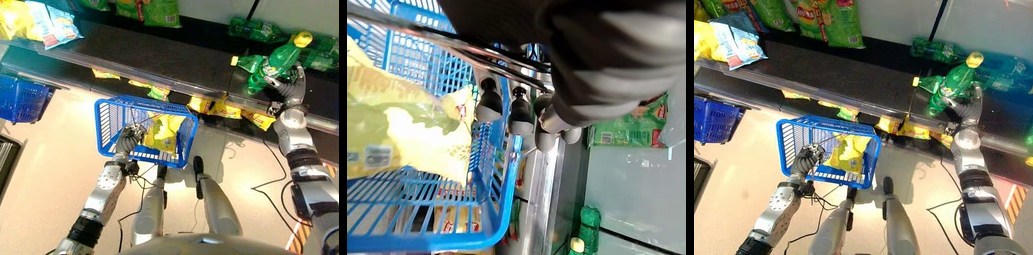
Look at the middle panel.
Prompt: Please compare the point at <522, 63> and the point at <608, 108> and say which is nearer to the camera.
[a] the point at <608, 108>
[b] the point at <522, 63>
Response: [a] the point at <608, 108>

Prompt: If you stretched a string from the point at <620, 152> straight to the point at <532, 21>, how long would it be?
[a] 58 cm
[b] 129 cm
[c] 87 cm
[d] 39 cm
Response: [a] 58 cm

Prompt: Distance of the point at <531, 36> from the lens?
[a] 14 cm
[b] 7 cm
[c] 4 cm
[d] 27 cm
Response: [b] 7 cm

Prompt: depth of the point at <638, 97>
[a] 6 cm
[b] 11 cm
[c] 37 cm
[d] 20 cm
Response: [a] 6 cm

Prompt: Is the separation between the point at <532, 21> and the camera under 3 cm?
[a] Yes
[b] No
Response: [b] No

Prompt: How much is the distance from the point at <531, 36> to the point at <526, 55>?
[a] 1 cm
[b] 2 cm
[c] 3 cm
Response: [c] 3 cm

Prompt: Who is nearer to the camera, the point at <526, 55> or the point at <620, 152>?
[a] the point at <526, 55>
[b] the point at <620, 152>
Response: [a] the point at <526, 55>

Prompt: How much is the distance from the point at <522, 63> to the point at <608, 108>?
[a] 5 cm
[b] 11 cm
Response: [a] 5 cm

